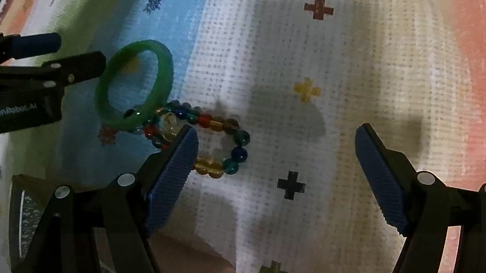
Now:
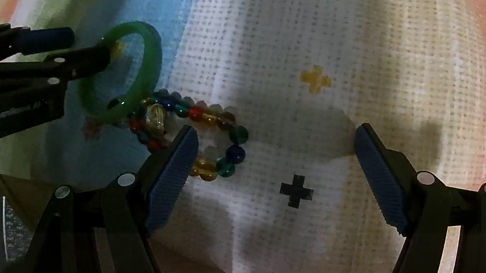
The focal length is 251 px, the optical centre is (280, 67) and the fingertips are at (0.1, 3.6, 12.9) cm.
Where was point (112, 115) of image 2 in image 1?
[128, 123]
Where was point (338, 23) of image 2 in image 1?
[326, 41]
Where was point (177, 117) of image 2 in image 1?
[188, 124]
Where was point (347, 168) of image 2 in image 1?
[335, 165]
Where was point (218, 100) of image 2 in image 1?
[224, 109]
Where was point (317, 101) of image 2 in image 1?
[309, 108]
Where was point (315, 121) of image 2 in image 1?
[307, 125]
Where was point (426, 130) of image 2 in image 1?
[406, 133]
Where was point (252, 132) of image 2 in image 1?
[253, 135]
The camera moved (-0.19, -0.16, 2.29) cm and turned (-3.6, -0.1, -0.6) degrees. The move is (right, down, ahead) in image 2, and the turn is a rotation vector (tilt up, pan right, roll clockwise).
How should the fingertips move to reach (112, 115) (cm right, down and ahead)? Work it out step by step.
In image 1: (128, 123)
Lens distortion: too large to triangulate
Estimated depth ~ 12.7 cm
Right of the camera ~ -10.4 cm
Down from the camera ~ 3.0 cm
Offset = (right, down, depth) - fingertips = (-10.4, 3.0, 12.7) - (0.1, 3.6, 12.9) = (-10.5, -0.6, -0.2) cm
Between the fingers? no
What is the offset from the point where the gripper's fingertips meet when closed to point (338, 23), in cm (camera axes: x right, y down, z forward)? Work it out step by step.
In image 1: (326, 41)
Lens distortion: small
Without the rotation = (326, 41) rotated by (3.6, 0.1, 0.6) degrees = (327, 25)
Disparity in x = 327 - 338 = -11 px
Pixels from centre = 327 - 280 = 47 px
Depth = (focal length * move right - pixels from centre * move ahead) / disparity = (251 * (-0.19) - 47 * 2.29) / (-11) = (-47.69 - 107.63) / (-11) = -155.32 / (-11) = 14.1 cm
Right of the camera = (x - centre x) * depth / focal length = (338 - 280) * 14.1 / 251 = 3.3 cm
Down from the camera = (y - centre y) * depth / focal length = (23 - 67) * 14.1 / 251 = -2.5 cm
Offset = (right, down, depth) - fingertips = (3.3, -2.5, 14.1) - (0.1, 3.6, 12.9) = (3.2, -6.1, 1.2) cm
Between the fingers? no
